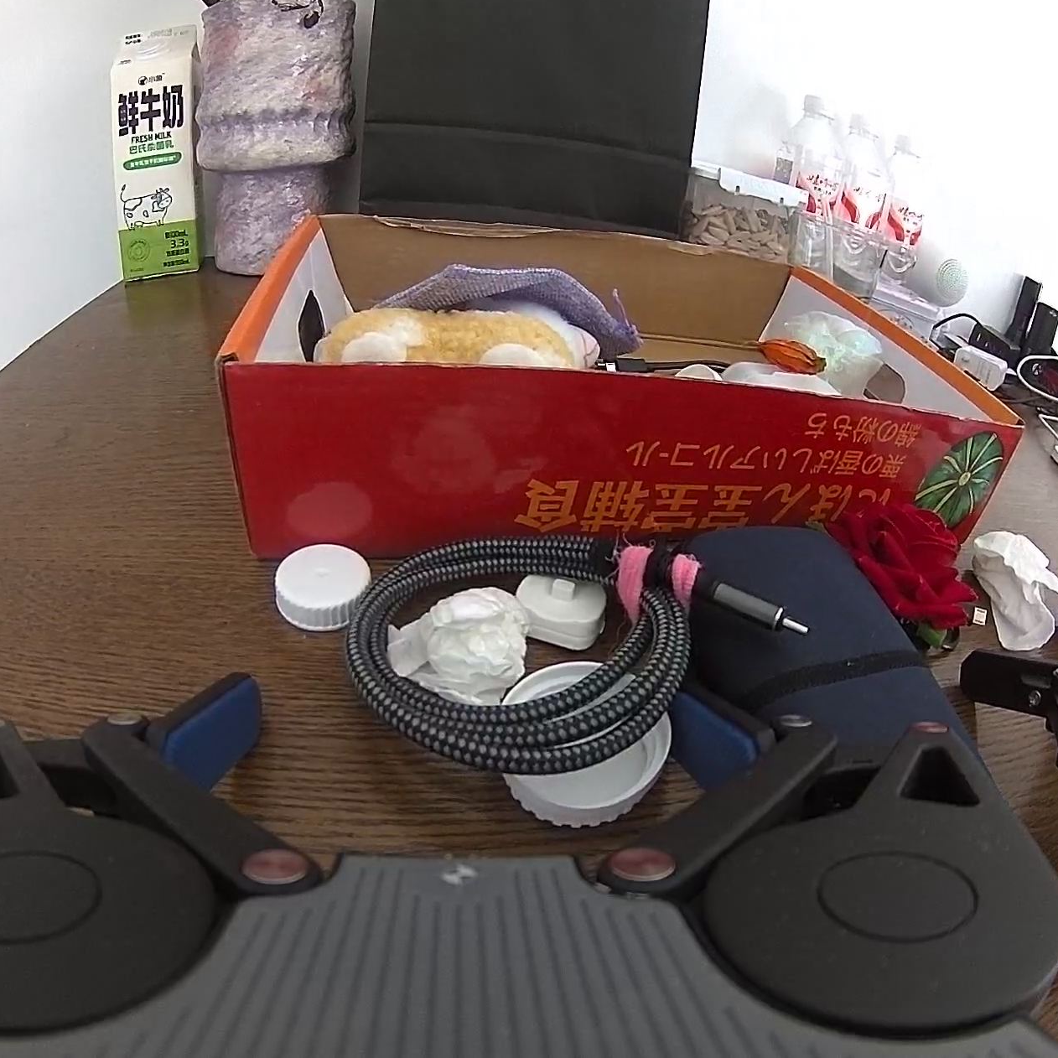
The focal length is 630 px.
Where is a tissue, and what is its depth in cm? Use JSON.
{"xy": [464, 650], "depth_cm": 15.3}
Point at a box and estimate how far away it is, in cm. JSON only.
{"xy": [384, 462], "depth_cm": 17.8}
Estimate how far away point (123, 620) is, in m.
0.17
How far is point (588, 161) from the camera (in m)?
0.41
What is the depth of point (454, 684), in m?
0.15
